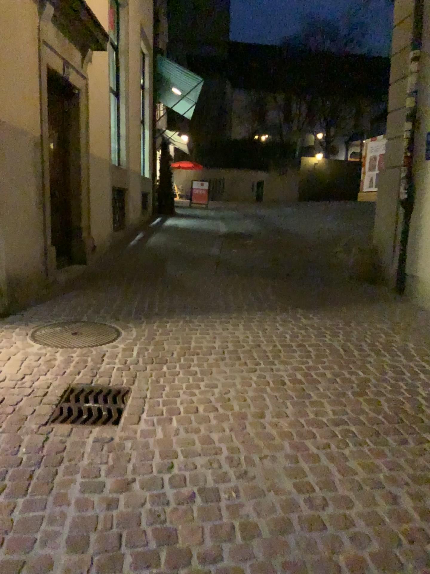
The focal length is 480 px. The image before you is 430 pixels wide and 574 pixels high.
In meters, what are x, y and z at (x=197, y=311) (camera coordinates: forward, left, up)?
(4.47, 0.16, -0.29)

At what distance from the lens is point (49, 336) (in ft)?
12.4

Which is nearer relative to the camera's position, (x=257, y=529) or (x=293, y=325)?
(x=257, y=529)

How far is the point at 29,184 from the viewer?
177 inches

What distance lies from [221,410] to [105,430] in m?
0.65

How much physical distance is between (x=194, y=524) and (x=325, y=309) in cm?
312

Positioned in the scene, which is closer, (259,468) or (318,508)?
(318,508)

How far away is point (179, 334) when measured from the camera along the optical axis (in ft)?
12.9

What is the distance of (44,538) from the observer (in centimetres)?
171

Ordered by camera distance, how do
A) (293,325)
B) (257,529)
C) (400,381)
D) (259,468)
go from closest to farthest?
1. (257,529)
2. (259,468)
3. (400,381)
4. (293,325)

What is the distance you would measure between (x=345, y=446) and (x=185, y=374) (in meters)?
1.21

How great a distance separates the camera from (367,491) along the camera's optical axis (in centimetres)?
199

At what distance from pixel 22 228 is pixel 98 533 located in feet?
11.1

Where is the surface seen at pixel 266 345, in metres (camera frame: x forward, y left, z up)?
(3.70, -0.41, -0.50)

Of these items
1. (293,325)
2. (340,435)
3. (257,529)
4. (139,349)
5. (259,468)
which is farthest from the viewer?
(293,325)

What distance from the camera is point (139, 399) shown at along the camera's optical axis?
2828 mm

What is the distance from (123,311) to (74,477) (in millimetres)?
2461

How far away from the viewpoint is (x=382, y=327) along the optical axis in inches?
163

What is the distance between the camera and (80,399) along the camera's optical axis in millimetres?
2803

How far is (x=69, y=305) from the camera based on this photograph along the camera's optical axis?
4590mm

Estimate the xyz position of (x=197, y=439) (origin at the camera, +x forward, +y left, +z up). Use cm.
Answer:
(238, 9, -79)

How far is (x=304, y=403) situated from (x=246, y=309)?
6.12 ft

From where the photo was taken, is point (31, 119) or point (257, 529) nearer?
point (257, 529)
